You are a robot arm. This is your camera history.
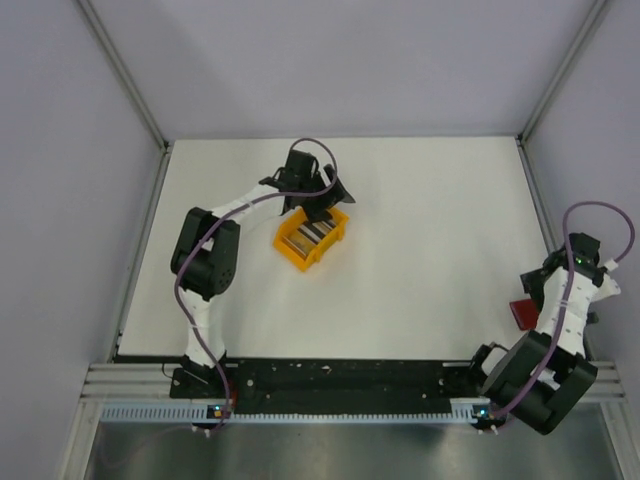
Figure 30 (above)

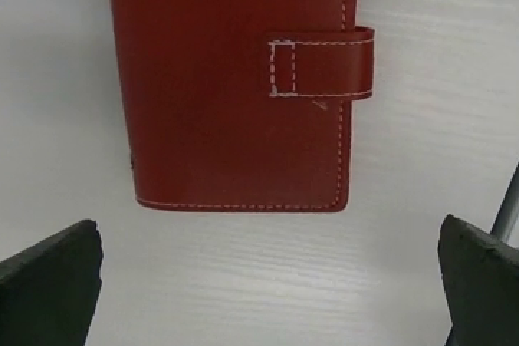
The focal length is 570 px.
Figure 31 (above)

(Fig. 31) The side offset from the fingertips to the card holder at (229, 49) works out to 13 mm to the left.
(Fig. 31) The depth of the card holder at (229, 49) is 170 mm.
